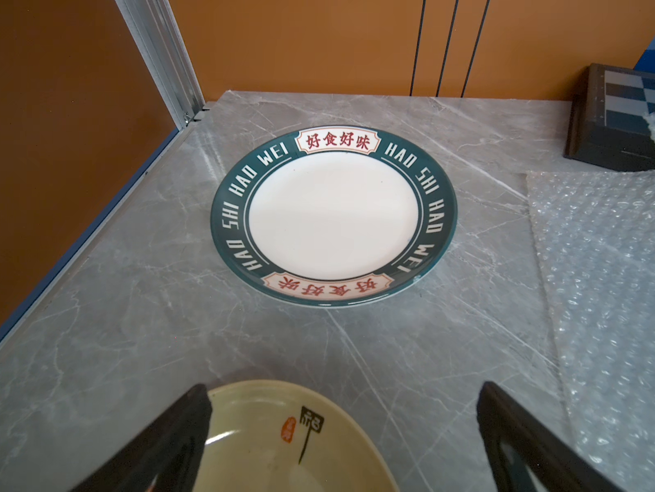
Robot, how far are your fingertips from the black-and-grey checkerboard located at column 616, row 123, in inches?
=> 13.7 inches
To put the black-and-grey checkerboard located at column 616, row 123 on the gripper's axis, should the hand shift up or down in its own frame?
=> up
